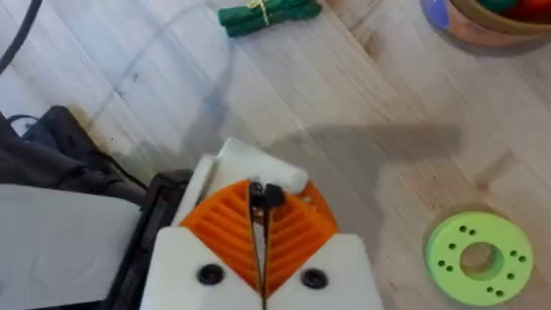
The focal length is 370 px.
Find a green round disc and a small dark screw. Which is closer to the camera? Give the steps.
Green round disc: at (486, 288), depth: about 35.2 cm
Small dark screw: at (314, 279), depth: about 13.8 cm
Compare the depths: 13.8 < 35.2
Closer to the camera: small dark screw
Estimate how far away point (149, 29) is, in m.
0.396
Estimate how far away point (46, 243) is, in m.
0.170
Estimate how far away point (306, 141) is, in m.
0.379
